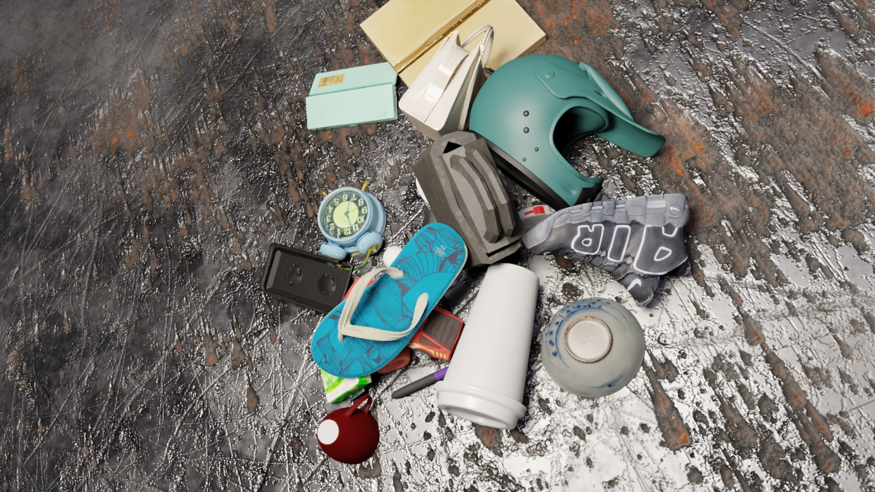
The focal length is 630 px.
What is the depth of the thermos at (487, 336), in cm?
91.7
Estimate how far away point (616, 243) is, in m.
0.841
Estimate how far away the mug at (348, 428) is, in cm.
96.5
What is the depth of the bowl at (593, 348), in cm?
89.8
